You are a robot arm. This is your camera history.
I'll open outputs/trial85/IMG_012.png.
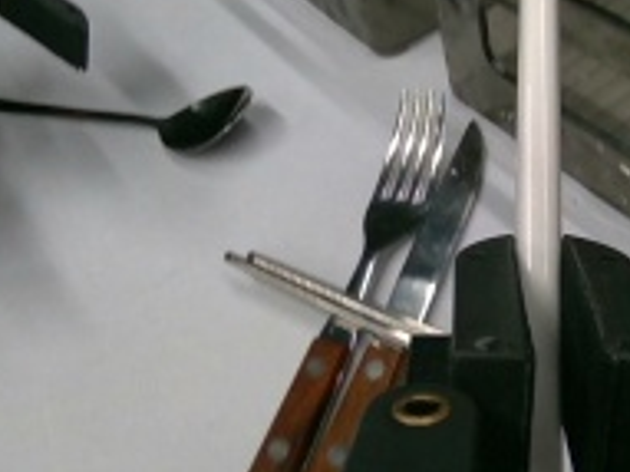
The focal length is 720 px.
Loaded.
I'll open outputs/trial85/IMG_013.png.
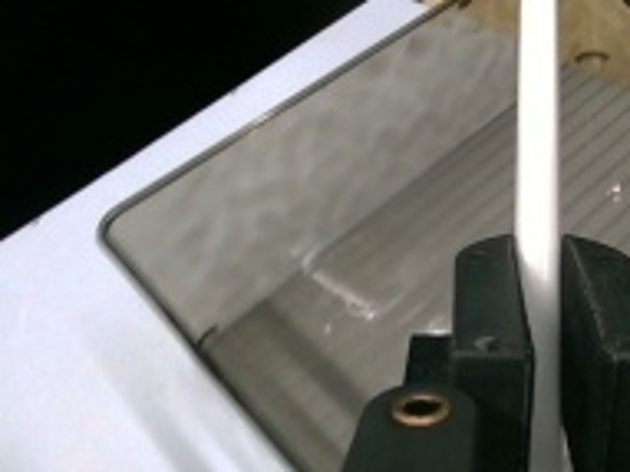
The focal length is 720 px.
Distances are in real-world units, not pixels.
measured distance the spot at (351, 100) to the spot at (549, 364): 8.7 inches
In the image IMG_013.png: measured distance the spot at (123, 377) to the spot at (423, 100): 6.8 inches
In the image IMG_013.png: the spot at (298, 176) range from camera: 11.8 inches
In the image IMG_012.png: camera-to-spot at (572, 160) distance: 9.3 inches
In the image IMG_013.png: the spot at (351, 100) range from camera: 11.7 inches
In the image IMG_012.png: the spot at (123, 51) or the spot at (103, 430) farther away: the spot at (123, 51)
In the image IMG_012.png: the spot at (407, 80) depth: 12.1 inches
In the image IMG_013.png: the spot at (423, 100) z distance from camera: 12.6 inches
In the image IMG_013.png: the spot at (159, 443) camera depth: 11.3 inches
